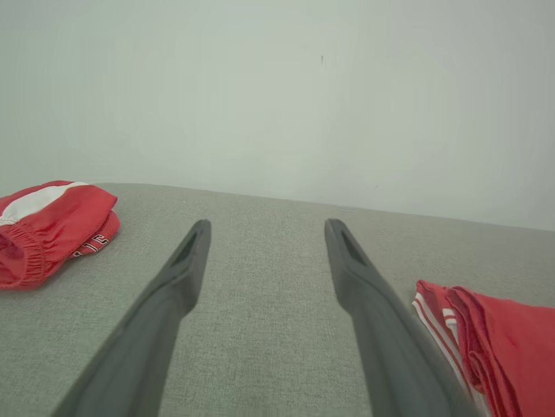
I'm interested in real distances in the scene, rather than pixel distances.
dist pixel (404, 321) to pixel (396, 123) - 64.6 cm
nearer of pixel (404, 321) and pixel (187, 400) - pixel (404, 321)
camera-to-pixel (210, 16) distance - 53.3 cm
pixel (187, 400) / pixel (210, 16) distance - 61.5 cm
